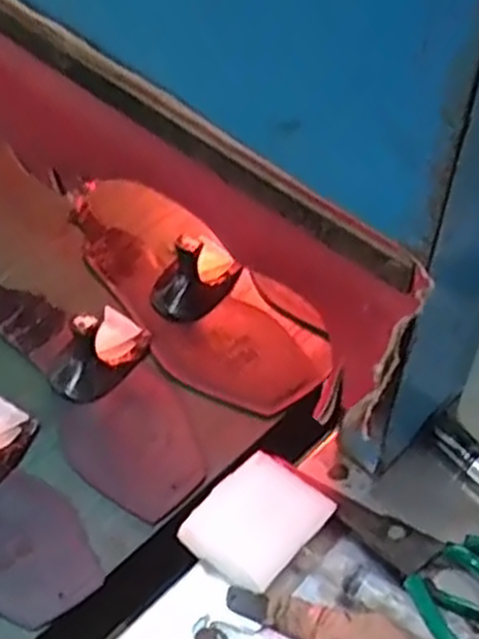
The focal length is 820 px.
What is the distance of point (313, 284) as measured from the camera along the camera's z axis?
0.41 metres

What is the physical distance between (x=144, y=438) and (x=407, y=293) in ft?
0.78

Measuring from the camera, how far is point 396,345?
1.251 ft

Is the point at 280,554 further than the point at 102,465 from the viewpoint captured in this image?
No

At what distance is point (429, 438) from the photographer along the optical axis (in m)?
0.50

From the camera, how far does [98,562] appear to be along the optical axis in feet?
1.57

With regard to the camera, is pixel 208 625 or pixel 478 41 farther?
pixel 208 625

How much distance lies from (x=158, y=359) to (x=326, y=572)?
202 millimetres

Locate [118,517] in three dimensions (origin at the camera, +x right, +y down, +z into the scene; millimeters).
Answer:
(-75, 122, 499)

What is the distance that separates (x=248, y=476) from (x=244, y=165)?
6.96 inches

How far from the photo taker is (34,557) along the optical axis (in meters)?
0.48

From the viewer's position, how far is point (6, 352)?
575 mm

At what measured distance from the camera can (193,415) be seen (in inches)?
21.40

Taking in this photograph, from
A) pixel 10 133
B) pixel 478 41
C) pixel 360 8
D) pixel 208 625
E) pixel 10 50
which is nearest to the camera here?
pixel 478 41

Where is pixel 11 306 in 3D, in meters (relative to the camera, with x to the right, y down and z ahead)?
(-0.163, -0.008, 0.606)

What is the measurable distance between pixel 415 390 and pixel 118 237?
0.27 metres

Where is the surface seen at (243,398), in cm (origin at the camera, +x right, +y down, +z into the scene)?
(0.2, 5.4, 55.3)

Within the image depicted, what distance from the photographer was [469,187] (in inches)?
23.93

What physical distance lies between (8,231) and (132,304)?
0.12 metres

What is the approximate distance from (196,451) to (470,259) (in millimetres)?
208

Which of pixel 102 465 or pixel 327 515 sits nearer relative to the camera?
pixel 327 515

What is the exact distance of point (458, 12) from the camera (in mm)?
273

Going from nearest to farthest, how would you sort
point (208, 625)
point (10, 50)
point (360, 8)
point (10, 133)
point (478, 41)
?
point (478, 41) < point (360, 8) < point (208, 625) < point (10, 50) < point (10, 133)
